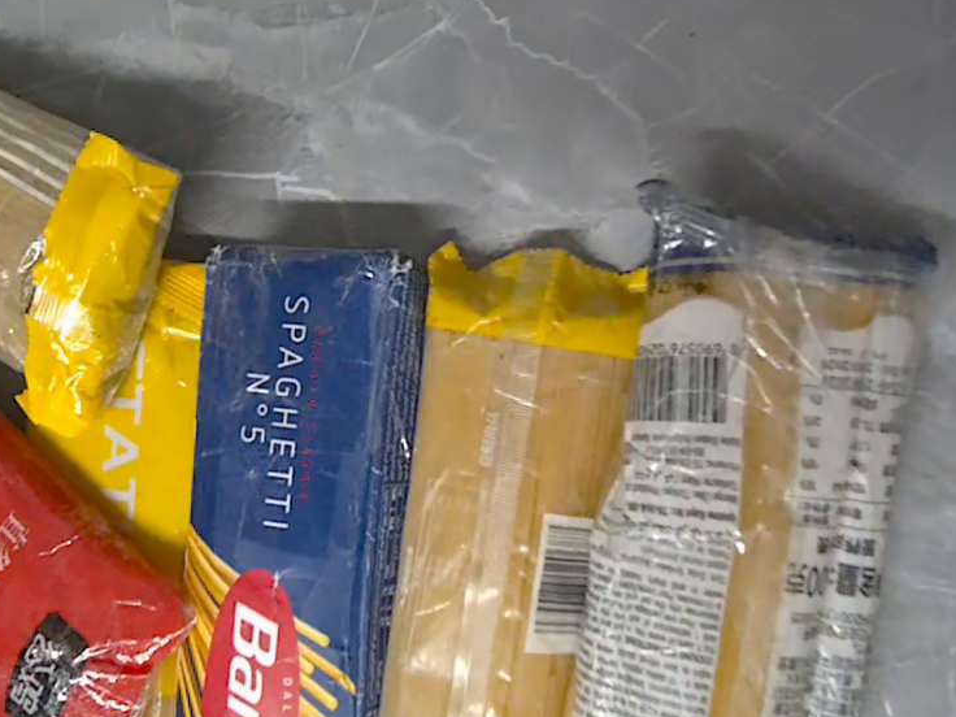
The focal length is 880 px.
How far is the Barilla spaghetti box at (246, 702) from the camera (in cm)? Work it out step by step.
Real size: about 6.5 cm
Edge pixels: (178, 697), (374, 713)
Apparent size = sqrt((374 - 178)^2 + (713 - 697)^2) = 197 px
Depth = focal length * real size / apparent size = 880 * 6.5 / 197 = 29.0 cm
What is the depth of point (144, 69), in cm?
33.3
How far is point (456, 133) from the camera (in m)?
0.29
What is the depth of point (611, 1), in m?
0.28
